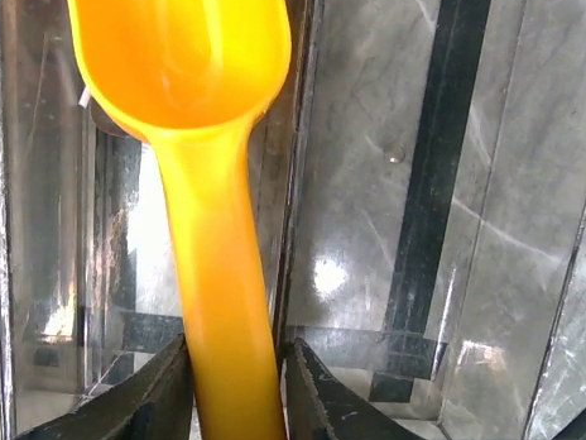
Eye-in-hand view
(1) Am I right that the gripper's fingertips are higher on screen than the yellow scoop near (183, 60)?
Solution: no
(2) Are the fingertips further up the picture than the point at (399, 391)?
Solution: yes
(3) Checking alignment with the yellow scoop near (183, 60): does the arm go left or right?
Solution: left
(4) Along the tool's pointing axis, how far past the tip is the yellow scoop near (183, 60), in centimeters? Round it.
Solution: 6
